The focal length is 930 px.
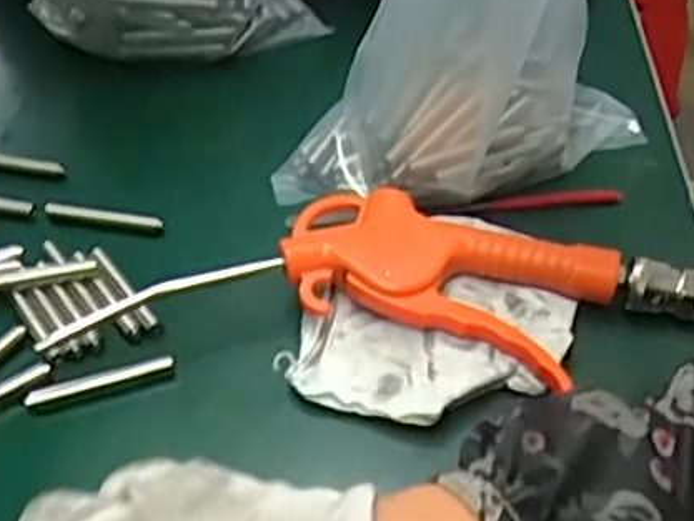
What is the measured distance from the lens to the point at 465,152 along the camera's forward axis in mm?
418

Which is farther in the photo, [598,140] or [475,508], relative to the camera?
[598,140]

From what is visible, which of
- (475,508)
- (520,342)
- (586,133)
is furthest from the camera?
(586,133)

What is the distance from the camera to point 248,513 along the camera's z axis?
25.5cm

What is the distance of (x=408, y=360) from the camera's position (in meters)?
0.37

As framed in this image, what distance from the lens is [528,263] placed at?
1.288 feet

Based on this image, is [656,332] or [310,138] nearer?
[656,332]

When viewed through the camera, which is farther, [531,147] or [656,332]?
[531,147]

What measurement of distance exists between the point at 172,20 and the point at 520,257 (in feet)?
0.79

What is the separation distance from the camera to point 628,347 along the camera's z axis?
1.291 ft

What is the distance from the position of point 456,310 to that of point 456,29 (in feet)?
0.51

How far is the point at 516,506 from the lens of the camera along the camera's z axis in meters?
0.24

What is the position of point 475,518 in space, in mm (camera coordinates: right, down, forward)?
(34, 69, 245)

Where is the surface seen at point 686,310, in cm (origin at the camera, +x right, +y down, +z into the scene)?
(14.3, 2.1, 38.6)

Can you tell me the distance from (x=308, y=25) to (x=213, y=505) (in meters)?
0.37

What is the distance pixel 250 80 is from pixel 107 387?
0.23m

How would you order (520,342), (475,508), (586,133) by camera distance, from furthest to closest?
(586,133) → (520,342) → (475,508)

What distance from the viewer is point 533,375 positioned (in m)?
0.37

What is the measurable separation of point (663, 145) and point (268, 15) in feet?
0.78

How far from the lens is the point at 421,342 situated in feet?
1.25

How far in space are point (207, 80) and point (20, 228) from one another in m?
0.15

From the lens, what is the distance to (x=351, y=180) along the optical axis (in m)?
0.46

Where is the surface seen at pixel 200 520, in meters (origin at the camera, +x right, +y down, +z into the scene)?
(-0.039, 0.070, 0.251)
